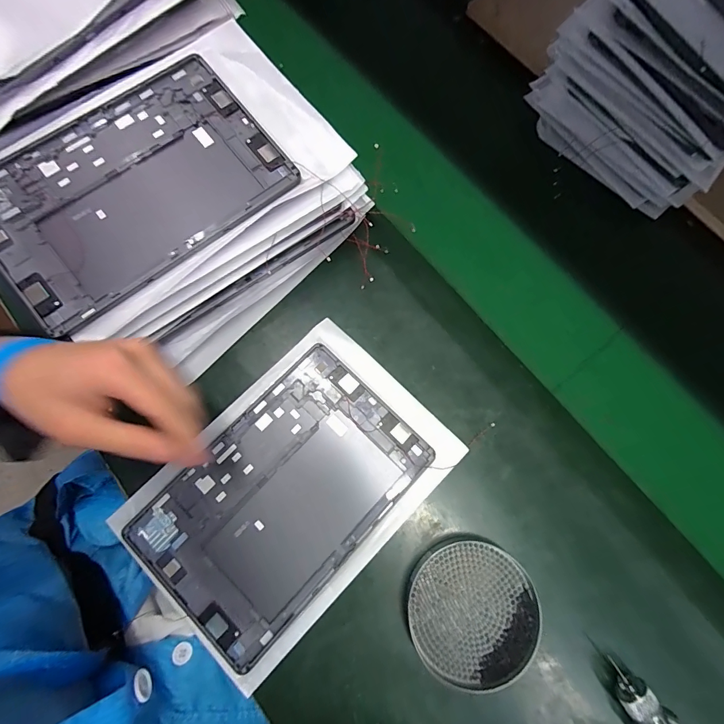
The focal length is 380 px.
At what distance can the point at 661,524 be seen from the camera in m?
0.36

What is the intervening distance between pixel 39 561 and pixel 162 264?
268 millimetres

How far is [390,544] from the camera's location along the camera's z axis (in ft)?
1.17

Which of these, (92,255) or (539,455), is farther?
(539,455)

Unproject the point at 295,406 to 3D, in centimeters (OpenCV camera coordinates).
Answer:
(-6.8, 4.5, 38.1)

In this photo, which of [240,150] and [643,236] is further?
[643,236]

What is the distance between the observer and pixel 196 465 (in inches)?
14.29

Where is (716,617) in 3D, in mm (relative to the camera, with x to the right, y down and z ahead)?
(322, 232, 341)

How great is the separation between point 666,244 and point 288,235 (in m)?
0.46

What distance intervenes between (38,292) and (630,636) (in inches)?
23.45

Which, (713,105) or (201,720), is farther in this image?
(201,720)

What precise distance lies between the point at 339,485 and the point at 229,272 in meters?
0.23

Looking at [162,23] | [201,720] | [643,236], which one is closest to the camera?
[162,23]

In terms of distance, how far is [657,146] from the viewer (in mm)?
395

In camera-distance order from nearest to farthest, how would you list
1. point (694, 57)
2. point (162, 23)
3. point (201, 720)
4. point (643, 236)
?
point (694, 57) → point (162, 23) → point (201, 720) → point (643, 236)

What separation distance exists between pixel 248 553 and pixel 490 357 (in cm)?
30.7

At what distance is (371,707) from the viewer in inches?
12.67

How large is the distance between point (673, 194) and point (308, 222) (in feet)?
1.30

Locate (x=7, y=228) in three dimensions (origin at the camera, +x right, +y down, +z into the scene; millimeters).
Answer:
(-300, -113, 318)

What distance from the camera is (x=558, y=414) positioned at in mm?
384

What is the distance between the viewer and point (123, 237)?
1.091 feet

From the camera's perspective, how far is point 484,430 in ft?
1.24

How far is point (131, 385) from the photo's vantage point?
234 millimetres
